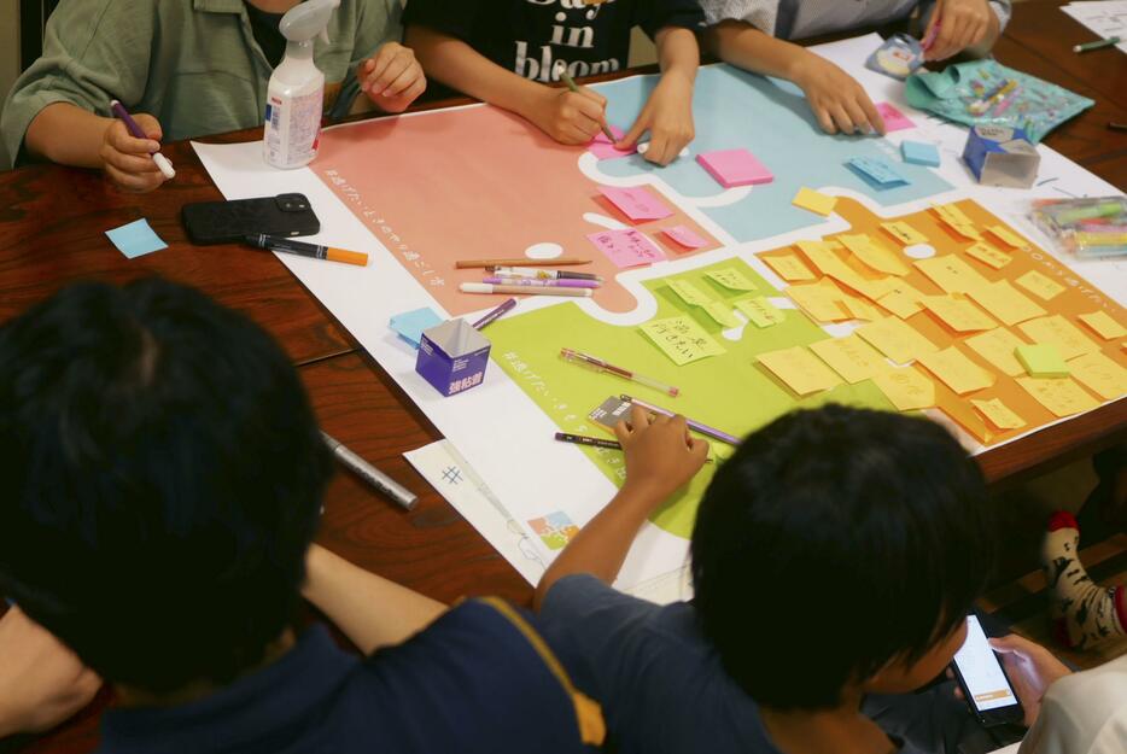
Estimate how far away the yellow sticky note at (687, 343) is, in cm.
136.0
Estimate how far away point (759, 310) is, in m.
1.435
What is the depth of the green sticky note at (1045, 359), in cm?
142.5
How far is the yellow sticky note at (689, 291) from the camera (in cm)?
143.2
